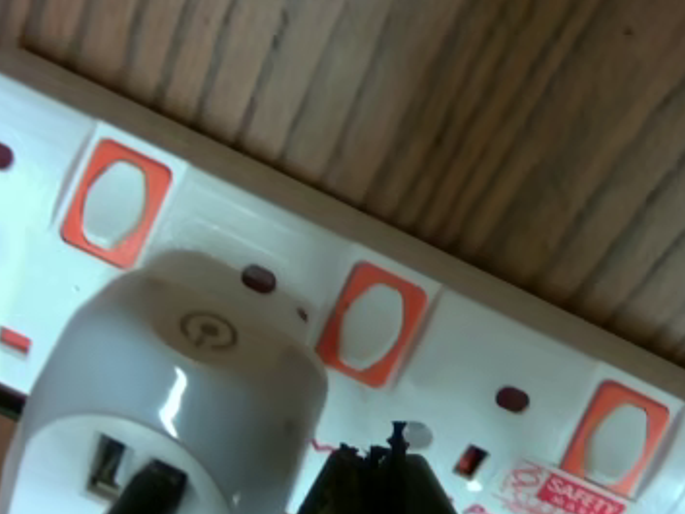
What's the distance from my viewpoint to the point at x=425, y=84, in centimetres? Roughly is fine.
Approximately 12 centimetres.
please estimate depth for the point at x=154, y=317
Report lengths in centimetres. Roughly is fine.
Maybe 10 centimetres.
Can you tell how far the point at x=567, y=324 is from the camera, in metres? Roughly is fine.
0.13 metres.
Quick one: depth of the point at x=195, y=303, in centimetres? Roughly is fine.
Roughly 11 centimetres.
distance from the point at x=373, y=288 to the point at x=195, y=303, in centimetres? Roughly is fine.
Close to 3 centimetres.
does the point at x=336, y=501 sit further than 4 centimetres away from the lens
Yes.
